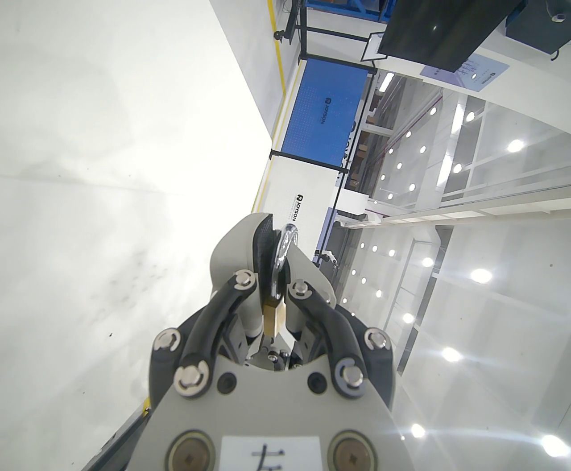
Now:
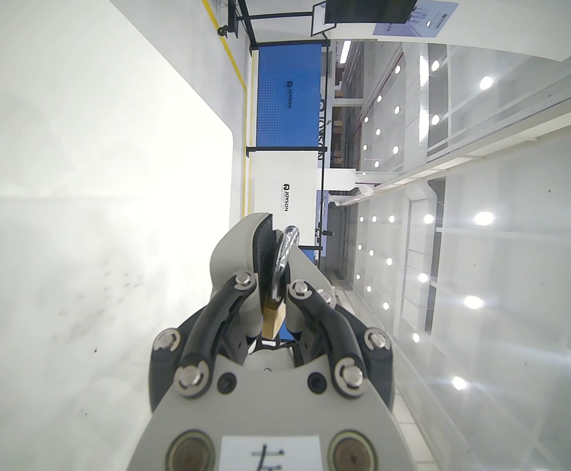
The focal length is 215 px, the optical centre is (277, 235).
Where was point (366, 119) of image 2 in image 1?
[390, 151]
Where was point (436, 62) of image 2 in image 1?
[472, 114]
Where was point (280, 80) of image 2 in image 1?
[320, 94]
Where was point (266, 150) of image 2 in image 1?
[290, 158]
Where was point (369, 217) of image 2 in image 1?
[369, 246]
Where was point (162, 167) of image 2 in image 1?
[212, 171]
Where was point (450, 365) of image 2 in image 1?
[413, 411]
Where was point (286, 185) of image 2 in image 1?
[300, 196]
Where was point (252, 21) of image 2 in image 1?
[308, 32]
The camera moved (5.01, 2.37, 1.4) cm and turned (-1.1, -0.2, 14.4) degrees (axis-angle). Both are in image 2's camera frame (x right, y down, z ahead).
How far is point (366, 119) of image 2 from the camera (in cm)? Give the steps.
Same point in image 1: (390, 151)
Lens distortion: small
With the camera's turn undone = (390, 151) rotated by (1.1, 0.2, -14.4) degrees = (367, 120)
Disparity in x = 367 − 366 = 1 px, too small to triangulate
Depth ≈ 708.2 cm
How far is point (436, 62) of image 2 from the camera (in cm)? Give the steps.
Same point in image 1: (472, 114)
Lens distortion: too large to triangulate
Depth ≈ 460.4 cm
